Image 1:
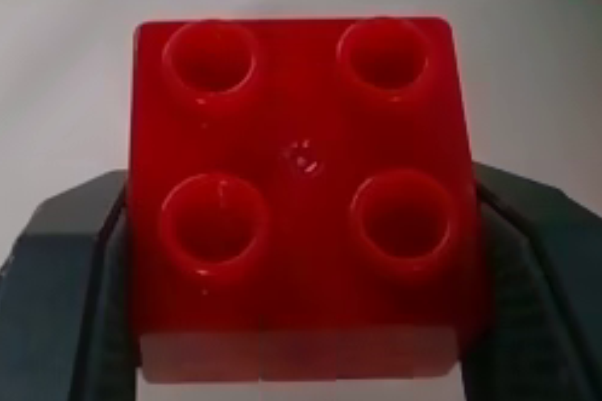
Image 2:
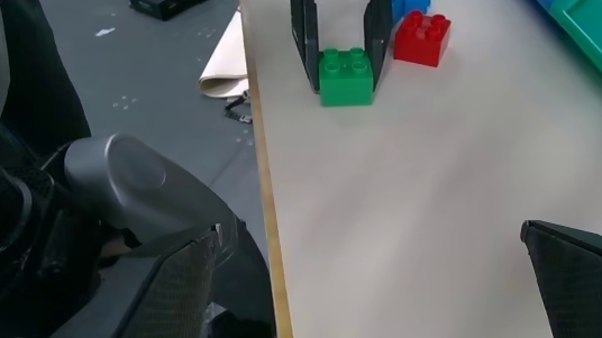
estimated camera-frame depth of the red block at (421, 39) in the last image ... 287 mm
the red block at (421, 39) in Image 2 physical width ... 34 mm
